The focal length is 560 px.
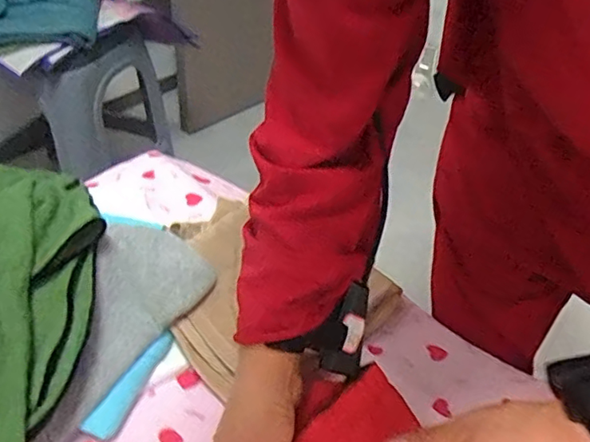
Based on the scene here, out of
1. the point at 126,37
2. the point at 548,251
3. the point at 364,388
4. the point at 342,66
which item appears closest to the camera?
the point at 342,66

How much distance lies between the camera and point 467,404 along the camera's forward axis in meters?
0.503

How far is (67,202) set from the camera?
0.470 m

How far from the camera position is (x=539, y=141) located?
416 millimetres

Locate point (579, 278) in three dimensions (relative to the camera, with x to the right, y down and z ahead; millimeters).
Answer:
(239, 48, 488)

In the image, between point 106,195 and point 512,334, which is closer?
point 512,334

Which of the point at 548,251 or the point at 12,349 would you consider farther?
the point at 548,251

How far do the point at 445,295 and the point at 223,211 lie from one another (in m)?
0.253

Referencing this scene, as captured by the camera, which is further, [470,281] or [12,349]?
[470,281]

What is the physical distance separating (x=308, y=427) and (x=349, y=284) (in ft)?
0.350

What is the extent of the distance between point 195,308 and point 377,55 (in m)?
0.294

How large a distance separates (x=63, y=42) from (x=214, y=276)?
2.290 ft

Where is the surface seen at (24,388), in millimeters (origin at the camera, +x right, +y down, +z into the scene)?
(-191, 119, 385)

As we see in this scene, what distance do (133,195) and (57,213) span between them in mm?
205

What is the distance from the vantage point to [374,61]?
308 mm

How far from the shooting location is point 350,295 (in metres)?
0.419

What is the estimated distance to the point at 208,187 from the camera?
2.231ft

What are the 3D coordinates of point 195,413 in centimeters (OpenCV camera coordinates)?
(-8.7, 16.7, 48.1)

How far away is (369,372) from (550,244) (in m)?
0.197

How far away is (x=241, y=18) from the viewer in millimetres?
1550

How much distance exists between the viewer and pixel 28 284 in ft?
1.334

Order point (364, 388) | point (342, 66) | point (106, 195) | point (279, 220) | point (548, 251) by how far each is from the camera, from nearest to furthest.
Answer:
1. point (342, 66)
2. point (279, 220)
3. point (364, 388)
4. point (548, 251)
5. point (106, 195)

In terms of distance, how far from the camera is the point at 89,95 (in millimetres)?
1030
